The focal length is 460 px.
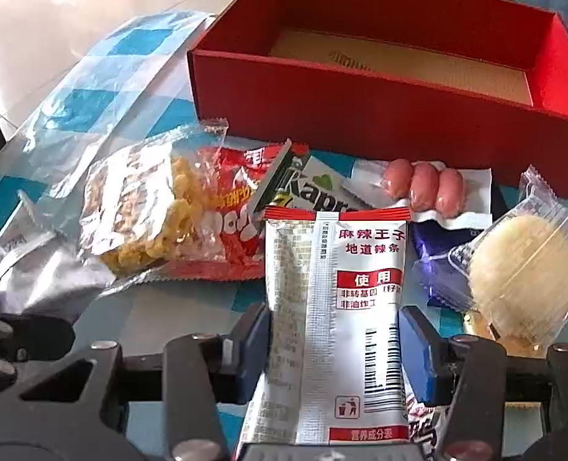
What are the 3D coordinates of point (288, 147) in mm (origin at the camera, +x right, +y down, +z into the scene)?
(2, -48, 267)

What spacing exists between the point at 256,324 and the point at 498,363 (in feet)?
0.21

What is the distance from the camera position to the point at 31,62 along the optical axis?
0.93m

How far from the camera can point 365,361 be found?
0.14m

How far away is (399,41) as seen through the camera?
41.4cm

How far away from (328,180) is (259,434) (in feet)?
0.54

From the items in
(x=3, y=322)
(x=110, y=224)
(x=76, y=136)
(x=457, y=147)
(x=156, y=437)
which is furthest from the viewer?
(x=76, y=136)

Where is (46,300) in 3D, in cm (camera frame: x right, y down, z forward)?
(-9.4, 2.8, 16.3)

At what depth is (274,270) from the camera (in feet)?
0.53

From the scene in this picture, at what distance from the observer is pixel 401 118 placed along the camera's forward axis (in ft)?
0.93

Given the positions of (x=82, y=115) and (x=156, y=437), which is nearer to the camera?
(x=156, y=437)

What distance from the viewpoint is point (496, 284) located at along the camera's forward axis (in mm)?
202

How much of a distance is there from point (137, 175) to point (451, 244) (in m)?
0.19

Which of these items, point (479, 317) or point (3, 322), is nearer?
point (3, 322)

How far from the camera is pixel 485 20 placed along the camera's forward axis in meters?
0.37

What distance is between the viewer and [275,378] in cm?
13.8

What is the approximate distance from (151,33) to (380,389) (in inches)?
17.00
